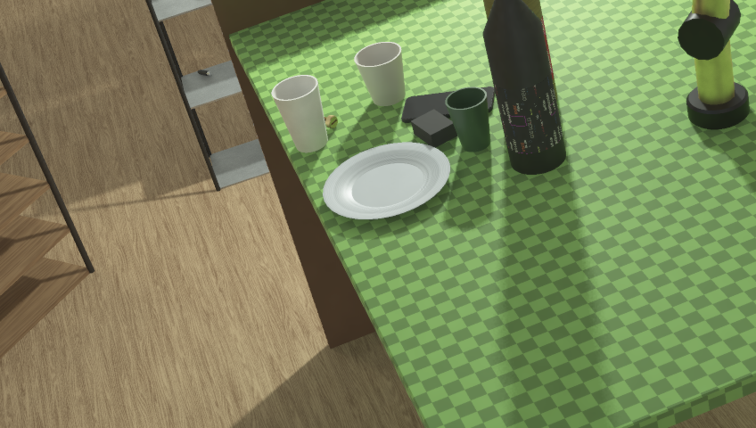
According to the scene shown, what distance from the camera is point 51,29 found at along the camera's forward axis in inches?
201.75

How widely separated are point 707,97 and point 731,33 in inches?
4.35

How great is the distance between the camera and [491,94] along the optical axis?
227.7 cm

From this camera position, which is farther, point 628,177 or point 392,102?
point 392,102

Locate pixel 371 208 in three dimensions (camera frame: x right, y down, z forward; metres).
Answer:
(-0.010, -0.009, 2.092)

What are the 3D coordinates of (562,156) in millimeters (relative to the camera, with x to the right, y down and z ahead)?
(286, -89, 2077)

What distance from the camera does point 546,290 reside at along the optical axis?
184.2 centimetres

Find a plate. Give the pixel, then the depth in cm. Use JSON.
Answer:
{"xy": [386, 180], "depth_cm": 214.9}

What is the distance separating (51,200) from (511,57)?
96.33 inches

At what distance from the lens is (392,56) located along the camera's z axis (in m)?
2.354

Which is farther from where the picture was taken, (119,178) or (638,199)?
(119,178)

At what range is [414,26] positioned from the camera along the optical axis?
2.564 metres

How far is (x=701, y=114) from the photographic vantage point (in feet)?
6.714

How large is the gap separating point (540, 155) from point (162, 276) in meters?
1.789

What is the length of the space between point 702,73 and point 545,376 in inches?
23.39

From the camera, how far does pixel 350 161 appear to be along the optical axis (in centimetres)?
220.2

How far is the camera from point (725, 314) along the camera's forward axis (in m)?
1.720
